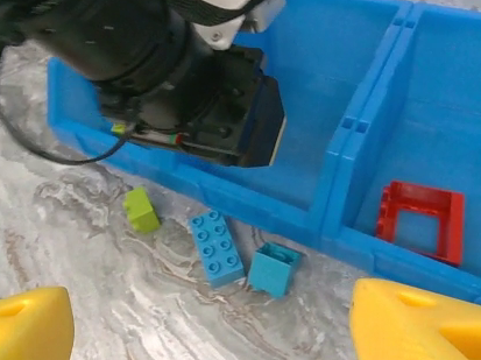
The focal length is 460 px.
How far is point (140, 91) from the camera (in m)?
0.215
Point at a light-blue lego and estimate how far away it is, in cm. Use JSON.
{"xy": [212, 239], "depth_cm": 40.1}
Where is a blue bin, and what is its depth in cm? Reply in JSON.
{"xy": [430, 96], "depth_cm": 47.2}
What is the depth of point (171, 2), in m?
0.202
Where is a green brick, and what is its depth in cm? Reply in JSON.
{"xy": [142, 218], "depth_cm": 42.0}
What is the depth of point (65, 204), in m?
0.478
